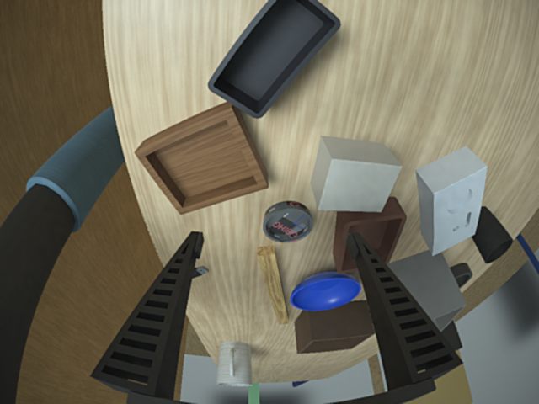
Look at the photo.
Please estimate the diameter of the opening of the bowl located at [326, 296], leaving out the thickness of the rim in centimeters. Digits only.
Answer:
9.7
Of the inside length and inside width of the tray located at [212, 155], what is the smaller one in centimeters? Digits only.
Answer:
5.9
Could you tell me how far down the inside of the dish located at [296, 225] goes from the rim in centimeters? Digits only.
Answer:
0.9
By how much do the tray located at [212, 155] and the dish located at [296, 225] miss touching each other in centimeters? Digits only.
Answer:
3.5
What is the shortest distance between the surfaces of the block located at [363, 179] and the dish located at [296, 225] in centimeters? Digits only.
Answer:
2.5
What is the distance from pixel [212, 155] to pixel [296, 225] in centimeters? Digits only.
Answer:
11.5
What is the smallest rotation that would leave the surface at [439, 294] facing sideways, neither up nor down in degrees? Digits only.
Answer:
0
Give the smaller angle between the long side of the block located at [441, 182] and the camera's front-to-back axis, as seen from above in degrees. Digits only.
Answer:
27
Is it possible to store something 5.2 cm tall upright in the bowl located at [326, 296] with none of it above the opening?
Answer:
no
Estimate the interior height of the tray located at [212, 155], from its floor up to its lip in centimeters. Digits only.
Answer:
1.4
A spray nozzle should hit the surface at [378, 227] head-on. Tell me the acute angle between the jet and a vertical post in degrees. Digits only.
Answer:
0
